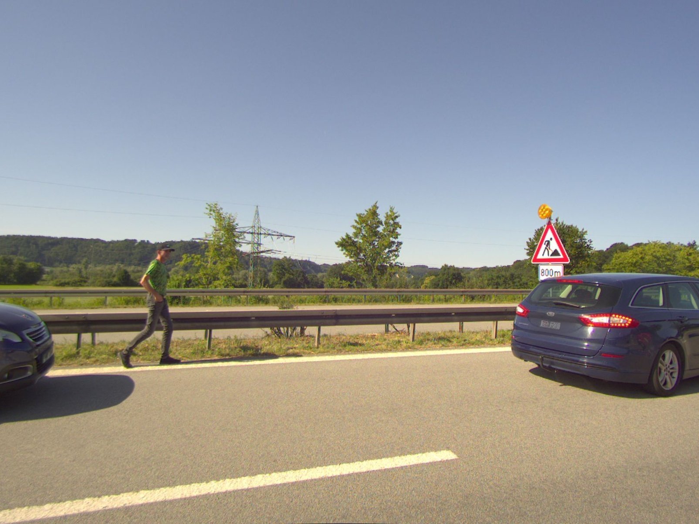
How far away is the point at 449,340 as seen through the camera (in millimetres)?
8432

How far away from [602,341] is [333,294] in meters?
20.1

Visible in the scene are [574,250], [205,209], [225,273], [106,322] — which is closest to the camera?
[106,322]

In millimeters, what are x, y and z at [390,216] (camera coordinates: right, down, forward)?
(2746, -2961, 29290)

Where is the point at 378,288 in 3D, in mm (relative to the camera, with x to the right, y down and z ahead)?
(1523, 1360, 22688)

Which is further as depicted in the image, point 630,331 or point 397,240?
point 397,240

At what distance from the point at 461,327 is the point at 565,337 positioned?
232 inches

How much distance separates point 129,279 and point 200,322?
4.95ft

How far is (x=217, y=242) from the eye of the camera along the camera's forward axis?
24.2m

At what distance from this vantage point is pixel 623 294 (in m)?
5.38

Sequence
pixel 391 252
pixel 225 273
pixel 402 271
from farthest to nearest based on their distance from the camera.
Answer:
pixel 391 252
pixel 402 271
pixel 225 273

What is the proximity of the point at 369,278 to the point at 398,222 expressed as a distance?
14.1ft

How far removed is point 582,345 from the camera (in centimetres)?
526

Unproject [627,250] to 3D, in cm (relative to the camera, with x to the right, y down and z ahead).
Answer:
(2774, -111, 4333)

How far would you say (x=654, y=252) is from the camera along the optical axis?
41214 mm

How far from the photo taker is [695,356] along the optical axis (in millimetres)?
5776

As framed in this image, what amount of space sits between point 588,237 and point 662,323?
3841 centimetres

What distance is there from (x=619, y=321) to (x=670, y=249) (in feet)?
149

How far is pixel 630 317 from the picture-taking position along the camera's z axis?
5207mm

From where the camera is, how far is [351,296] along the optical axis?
25036mm

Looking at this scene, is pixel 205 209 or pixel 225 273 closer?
pixel 225 273

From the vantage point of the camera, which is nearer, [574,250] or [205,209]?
[205,209]

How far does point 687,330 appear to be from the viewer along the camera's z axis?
565cm
